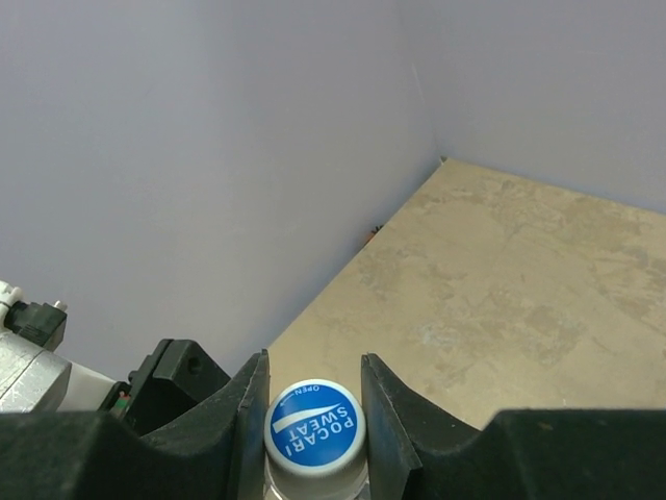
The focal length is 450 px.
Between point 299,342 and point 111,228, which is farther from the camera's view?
point 299,342

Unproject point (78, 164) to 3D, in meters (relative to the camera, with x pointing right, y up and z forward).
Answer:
(-0.310, 0.104, 0.541)

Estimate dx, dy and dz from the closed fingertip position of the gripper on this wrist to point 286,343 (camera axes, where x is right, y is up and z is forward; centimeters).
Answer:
(-7.6, -12.5, 63.9)

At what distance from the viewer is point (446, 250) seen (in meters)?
0.774

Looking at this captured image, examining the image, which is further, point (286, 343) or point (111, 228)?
point (286, 343)

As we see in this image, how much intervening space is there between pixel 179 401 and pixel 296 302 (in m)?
0.646

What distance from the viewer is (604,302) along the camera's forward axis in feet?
2.000

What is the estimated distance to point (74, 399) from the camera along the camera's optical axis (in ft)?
0.570

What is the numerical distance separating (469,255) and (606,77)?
0.310 m

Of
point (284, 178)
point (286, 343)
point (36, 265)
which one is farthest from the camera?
point (286, 343)

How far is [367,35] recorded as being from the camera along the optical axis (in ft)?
2.383

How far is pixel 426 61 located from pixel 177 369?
737mm

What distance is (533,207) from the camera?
76.0cm

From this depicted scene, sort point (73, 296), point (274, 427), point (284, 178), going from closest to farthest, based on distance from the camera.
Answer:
point (274, 427) < point (73, 296) < point (284, 178)

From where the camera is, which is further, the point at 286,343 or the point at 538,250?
the point at 286,343

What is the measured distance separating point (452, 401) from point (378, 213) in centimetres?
40.3

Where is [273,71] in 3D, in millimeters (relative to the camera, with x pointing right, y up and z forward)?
(-87, 257, 652)

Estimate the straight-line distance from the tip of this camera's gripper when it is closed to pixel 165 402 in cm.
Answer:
9.0

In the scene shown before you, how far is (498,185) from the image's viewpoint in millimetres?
822

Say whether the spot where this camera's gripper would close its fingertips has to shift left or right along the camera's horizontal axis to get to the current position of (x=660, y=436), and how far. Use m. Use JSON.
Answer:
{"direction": "right", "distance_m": 0.029}

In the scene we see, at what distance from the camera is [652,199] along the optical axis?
65.9cm

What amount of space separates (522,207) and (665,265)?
223 millimetres

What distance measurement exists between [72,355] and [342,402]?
636mm

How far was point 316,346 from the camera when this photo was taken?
75.3 centimetres

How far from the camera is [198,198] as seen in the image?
65.3cm

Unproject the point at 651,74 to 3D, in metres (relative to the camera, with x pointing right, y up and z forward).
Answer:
(0.380, 0.209, 0.542)

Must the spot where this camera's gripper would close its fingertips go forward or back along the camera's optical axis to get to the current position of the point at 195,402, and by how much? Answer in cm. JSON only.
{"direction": "forward", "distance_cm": 5.2}
